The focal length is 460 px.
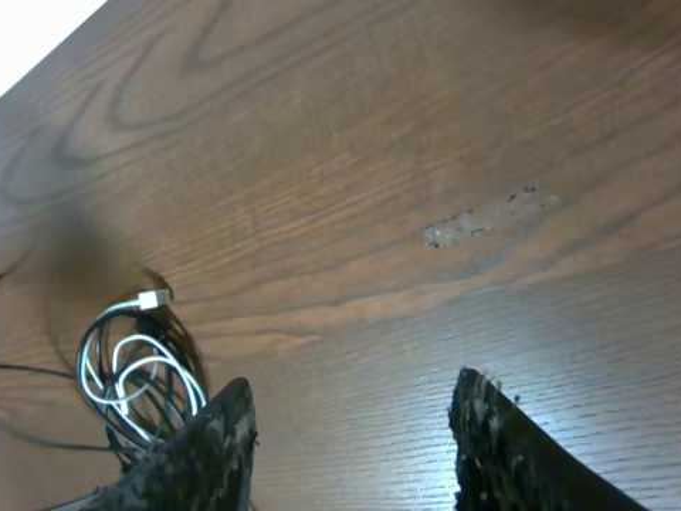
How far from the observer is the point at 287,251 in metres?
0.348

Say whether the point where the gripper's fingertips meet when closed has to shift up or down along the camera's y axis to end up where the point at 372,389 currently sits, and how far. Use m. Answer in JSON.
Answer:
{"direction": "down", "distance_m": 0.059}

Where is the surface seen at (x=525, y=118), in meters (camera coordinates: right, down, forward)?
(0.108, -0.080, 0.266)

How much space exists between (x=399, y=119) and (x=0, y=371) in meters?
0.561

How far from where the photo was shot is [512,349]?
277 millimetres

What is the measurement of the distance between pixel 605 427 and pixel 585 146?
0.158 meters

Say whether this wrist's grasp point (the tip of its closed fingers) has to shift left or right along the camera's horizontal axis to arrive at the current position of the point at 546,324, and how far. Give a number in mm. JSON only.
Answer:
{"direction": "right", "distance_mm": 120}

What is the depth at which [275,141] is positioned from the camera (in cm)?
34.7

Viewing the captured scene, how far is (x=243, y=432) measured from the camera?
88 millimetres

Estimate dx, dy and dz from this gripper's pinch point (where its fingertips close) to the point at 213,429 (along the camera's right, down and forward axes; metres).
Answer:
(-0.020, -0.008, -0.024)

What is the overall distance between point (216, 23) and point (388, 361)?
0.969 feet

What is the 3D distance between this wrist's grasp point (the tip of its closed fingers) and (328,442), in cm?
26.8

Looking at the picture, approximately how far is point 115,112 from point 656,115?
1.399ft

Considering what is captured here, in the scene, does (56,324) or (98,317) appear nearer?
(98,317)

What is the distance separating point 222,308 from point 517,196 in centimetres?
24.4

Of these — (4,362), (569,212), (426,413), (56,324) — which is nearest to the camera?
(569,212)

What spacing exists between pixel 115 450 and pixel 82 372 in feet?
0.276

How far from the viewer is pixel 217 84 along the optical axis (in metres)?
0.370

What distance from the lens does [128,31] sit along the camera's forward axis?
1.361 ft

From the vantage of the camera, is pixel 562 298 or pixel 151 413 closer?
pixel 562 298

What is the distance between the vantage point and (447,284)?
29.3cm

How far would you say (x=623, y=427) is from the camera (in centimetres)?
25.3

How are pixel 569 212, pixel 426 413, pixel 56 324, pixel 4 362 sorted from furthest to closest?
pixel 4 362 > pixel 56 324 > pixel 426 413 > pixel 569 212

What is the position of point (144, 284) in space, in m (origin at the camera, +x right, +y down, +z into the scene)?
(-0.181, 0.027, 0.424)

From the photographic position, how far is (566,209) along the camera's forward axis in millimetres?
259

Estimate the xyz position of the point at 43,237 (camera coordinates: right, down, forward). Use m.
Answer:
(-0.321, -0.019, 0.494)
